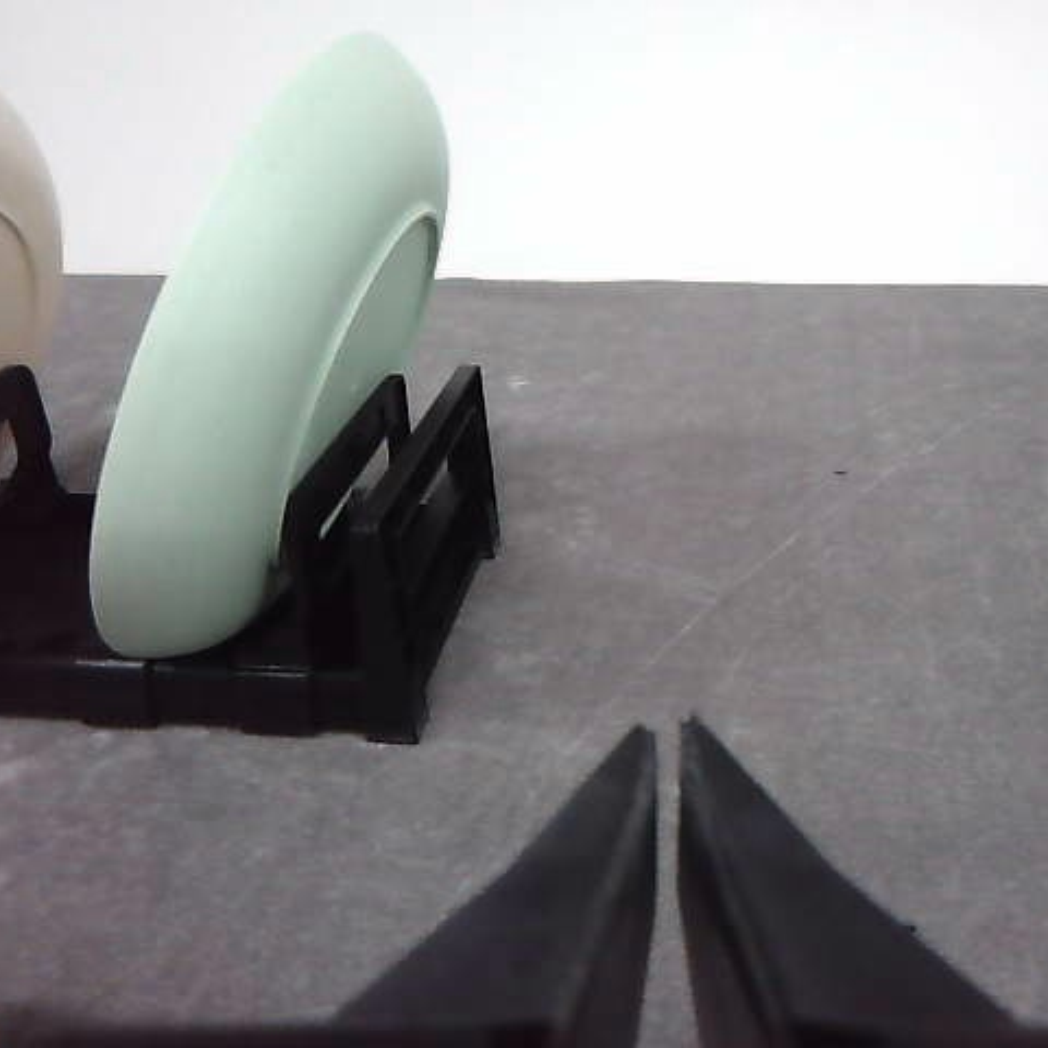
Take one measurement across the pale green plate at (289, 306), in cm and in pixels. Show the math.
Actual size ≈ 17.2 cm
Edge pixels: (105, 641), (420, 84)
Apparent size = sqrt((420 - 105)^2 + (641 - 84)^2) = 640 px
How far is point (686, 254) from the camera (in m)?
0.706
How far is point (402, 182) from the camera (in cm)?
26.8
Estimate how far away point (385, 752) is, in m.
0.302
